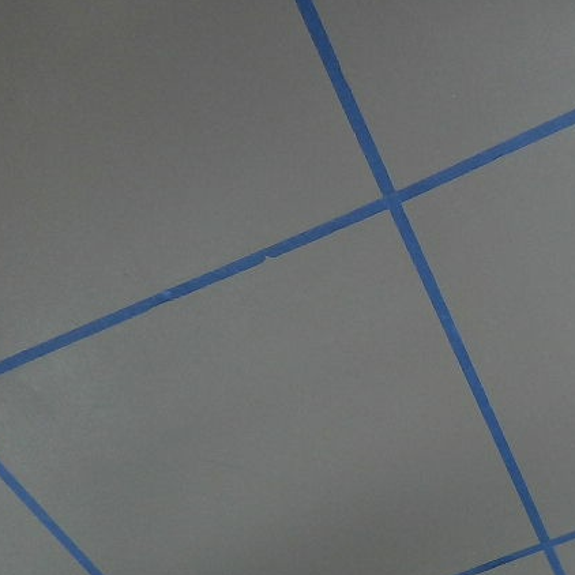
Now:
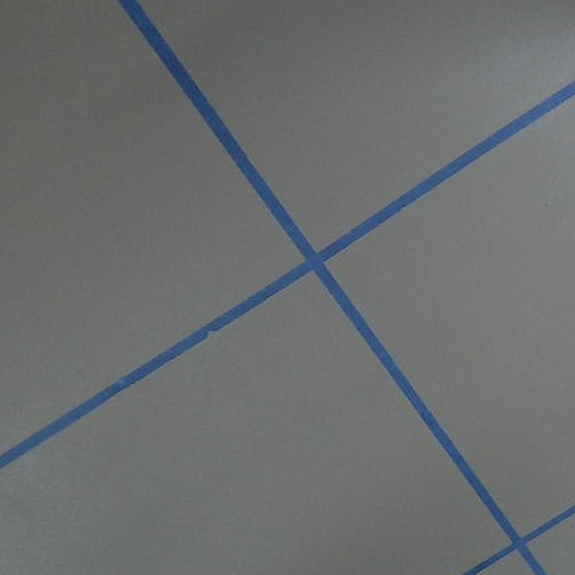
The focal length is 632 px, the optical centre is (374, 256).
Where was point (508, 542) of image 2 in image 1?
[536, 542]
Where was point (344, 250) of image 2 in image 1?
[426, 193]
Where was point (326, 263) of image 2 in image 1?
[404, 204]
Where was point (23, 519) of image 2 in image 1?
[43, 418]
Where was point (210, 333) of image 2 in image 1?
[267, 258]
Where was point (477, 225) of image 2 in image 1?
out of view
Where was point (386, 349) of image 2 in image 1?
[449, 310]
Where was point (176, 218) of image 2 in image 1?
[254, 126]
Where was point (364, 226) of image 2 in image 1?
[453, 171]
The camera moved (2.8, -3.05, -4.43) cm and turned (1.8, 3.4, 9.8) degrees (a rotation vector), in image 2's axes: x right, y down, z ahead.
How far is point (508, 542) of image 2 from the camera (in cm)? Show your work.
Same point in image 1: (536, 542)
Lens distortion: small
With the camera's turn undone = (536, 542) rotated by (-1.8, -3.4, -9.8) degrees = (546, 533)
Parallax in x = 546 - 508 = 38 px
Pixels from centre = 546 - 374 = 172 px
Depth = (focal length * move right - pixels from centre * move ahead) / parallax = (632 * 2.8 - 172 * (-4.43)) / 38 = (1769.6 - (-761.96)) / 38 = 2531.56 / 38 = 66.6 cm
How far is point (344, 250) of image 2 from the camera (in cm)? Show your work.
Same point in image 1: (426, 193)
Lens distortion: small
With the camera's turn undone = (426, 193) rotated by (-1.8, -3.4, -9.8) degrees = (379, 208)
Parallax in y = 208 - 250 = -42 px
Pixels from centre = 208 - 256 = -48 px
Depth = (focal length * move down - pixels from centre * move ahead) / parallax = (632 * (-3.05) - (-48) * (-4.43)) / (-42) = (-1927.6 - 212.64) / (-42) = -2140.24 / (-42) = 51.0 cm
